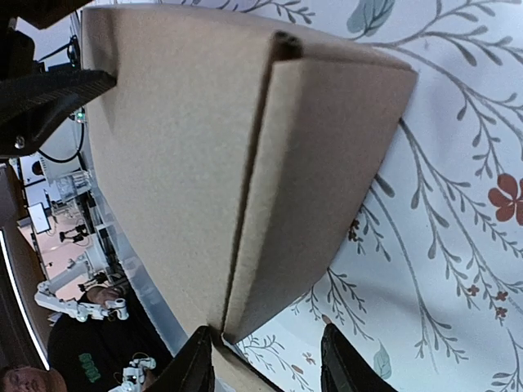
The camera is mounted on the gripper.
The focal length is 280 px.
Across and up/down, how far is the cardboard at (243,128) from where the TCP is pointing? Use cm. Reply in plain English.
0.4 cm to the left and 7.8 cm up, then it's aligned.
